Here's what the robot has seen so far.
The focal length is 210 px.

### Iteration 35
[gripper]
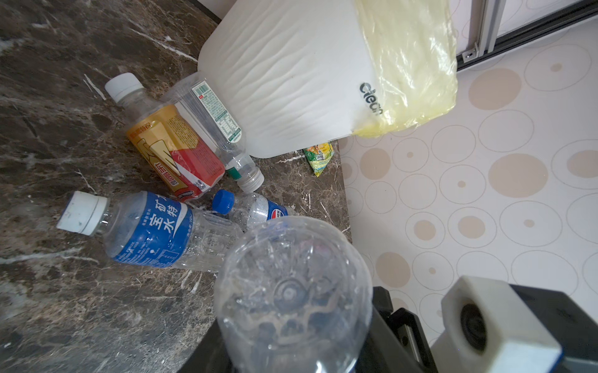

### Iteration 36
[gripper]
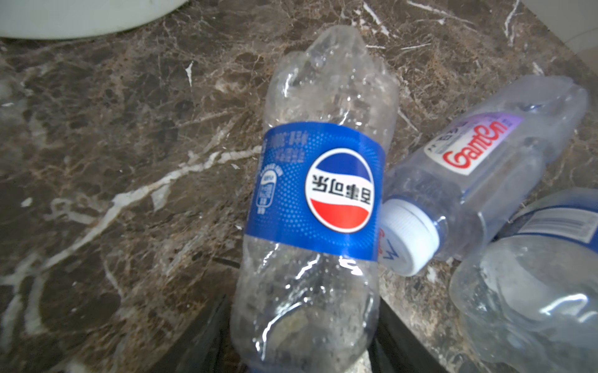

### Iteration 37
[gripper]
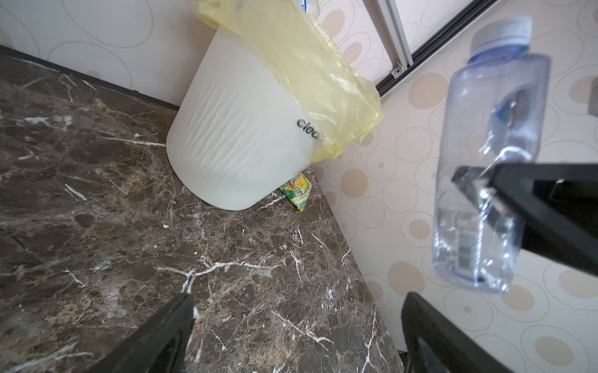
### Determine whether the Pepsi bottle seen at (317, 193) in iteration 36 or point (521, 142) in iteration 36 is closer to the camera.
The closer one is the Pepsi bottle seen at (317, 193) in iteration 36.

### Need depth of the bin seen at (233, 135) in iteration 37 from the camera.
Around 28.4 centimetres.

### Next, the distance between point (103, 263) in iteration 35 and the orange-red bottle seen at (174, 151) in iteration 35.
It's about 12.0 centimetres.

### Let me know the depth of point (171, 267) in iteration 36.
It's roughly 10.3 centimetres from the lens.

